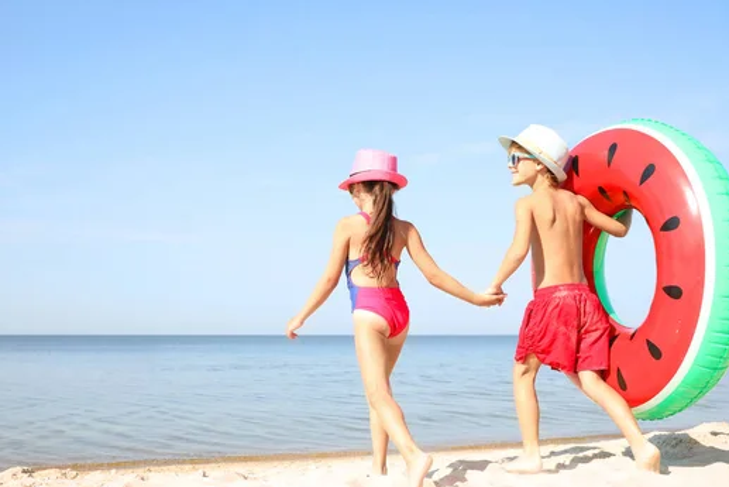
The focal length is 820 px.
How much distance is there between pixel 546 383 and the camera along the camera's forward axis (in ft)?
50.2

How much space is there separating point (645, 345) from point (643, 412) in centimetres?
41

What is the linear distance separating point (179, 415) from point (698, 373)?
25.9 ft

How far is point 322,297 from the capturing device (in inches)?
167

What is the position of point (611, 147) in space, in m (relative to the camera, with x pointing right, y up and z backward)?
(1.44, 0.56, -4.77)

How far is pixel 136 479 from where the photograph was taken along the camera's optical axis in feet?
13.8

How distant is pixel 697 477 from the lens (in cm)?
401

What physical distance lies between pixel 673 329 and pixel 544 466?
3.89ft

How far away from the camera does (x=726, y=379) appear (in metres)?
18.0

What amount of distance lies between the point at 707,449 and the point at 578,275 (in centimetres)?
219

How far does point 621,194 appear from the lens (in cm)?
474

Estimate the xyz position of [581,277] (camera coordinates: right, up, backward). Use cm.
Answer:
(119, -19, -450)

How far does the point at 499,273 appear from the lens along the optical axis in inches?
175

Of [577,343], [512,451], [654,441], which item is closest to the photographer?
[577,343]

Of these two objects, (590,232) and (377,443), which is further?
(590,232)

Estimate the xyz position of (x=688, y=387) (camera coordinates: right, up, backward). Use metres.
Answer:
(1.70, -0.75, -4.30)

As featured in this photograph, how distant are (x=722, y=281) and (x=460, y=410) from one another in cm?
738

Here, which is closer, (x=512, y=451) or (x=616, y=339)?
(x=616, y=339)

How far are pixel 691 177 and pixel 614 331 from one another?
3.14ft

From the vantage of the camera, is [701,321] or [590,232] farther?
[590,232]

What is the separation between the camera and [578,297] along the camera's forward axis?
14.3 ft

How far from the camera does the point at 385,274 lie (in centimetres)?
414

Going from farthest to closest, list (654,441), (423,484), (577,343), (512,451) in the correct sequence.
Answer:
(512,451) > (654,441) > (577,343) > (423,484)
